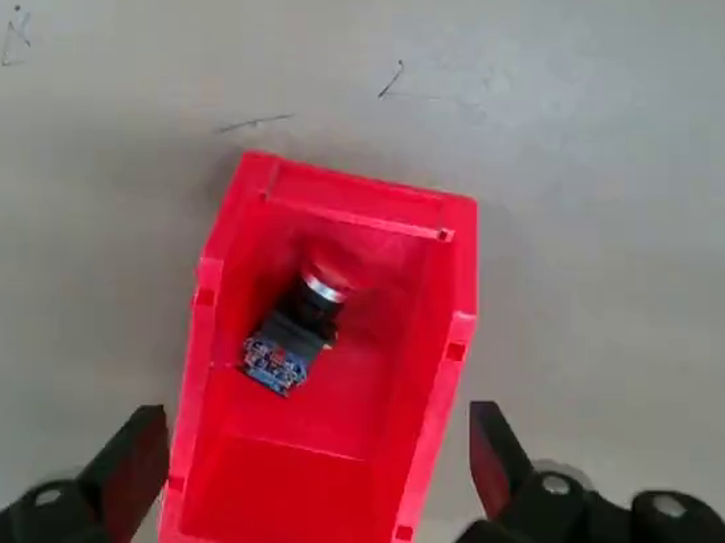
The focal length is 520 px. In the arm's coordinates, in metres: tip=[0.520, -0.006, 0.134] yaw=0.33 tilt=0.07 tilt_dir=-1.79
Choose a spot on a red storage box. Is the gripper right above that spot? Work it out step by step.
Red storage box: pixel (324, 359)
Spot straight below the gripper: (342, 297)
Gap right in the picture ~ -0.012 m
Gap up in the picture ~ -0.040 m
Picture right, in the arm's axes = (cos(yaw), sin(yaw)) = (cos(0.33), sin(0.33)) = (0.946, 0.324)
Picture up, in the arm's axes = (-sin(yaw), cos(yaw)) = (-0.324, 0.946)
Move = gap right * picture right + gap up * picture up = -0.012 * (0.946, 0.324) + (-0.040) * (-0.324, 0.946) = (0.002, -0.042) m
Target = tip + move = (0.520, -0.006) + (0.002, -0.042) = (0.522, -0.048) m
Length of the move = sqrt(0.002**2 + (-0.042)**2) = 0.042 m
Lined up (within 0.02 m)? 0.042 >= 0.02, so no
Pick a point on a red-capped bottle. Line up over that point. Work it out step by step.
Red-capped bottle: pixel (294, 321)
Spot straight below the gripper: (342, 297)
Gap right in the picture ~ -0.025 m
Gap up in the picture ~ -0.011 m
Picture right, in the arm's axes = (cos(yaw), sin(yaw)) = (cos(0.33), sin(0.33)) = (0.946, 0.324)
Picture up, in the arm's axes = (-sin(yaw), cos(yaw)) = (-0.324, 0.946)
Move = gap right * picture right + gap up * picture up = -0.025 * (0.946, 0.324) + (-0.011) * (-0.324, 0.946) = (-0.020, -0.019) m
Target = tip + move = (0.520, -0.006) + (-0.020, -0.019) = (0.500, -0.025) m
Length of the move = sqrt((-0.020)**2 + (-0.019)**2) = 0.028 m
Lined up before the move (within 0.02 m)? 0.028 >= 0.02, so no
